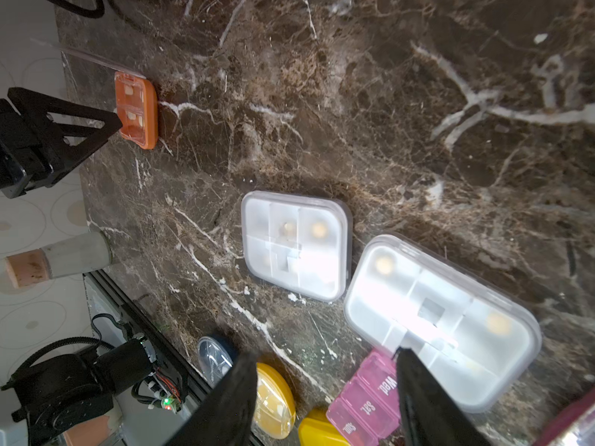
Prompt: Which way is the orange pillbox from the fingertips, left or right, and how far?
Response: Left 8.1 in

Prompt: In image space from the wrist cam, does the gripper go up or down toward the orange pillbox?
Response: Up

